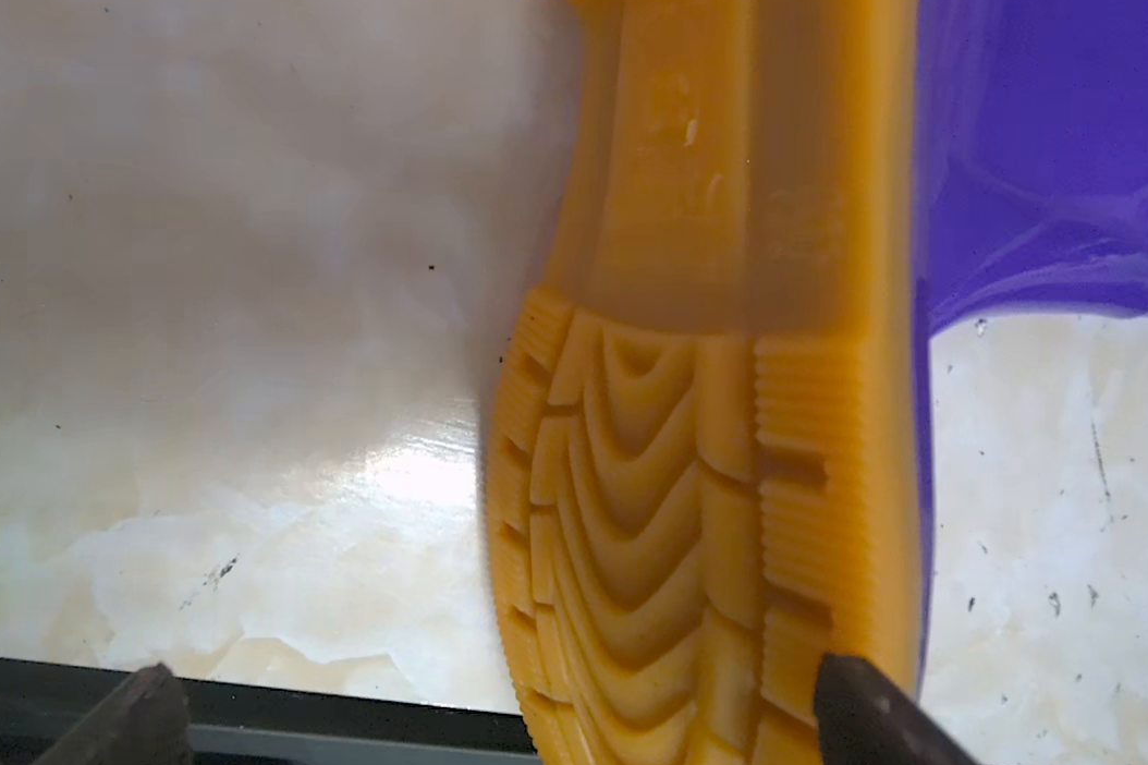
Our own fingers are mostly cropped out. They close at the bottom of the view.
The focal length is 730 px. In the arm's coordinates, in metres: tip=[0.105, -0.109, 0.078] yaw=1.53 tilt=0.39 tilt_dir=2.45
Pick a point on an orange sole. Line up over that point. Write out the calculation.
Orange sole: pixel (701, 440)
Spot straight below the gripper: (409, 491)
Offset right in the image ≈ 0.037 m
Offset up in the image ≈ 0.029 m
Image right, in the arm's axes = (cos(yaw), sin(yaw)) = (cos(1.53), sin(1.53)) = (0.041, 0.999)
Image up, in the arm's axes = (-sin(yaw), cos(yaw)) = (-0.999, 0.041)
Move = offset right × image right + offset up × image up = 0.037 × (0.041, 0.999) + 0.029 × (-0.999, 0.041) = (-0.027, 0.038) m
New position = tip + move = (0.105, -0.109) + (-0.027, 0.038) = (0.078, -0.071) m
Length of the move = √((-0.027)² + 0.038²) = 0.047 m
Already lined up (within 0.02 m)? 0.047 ≥ 0.02, so no
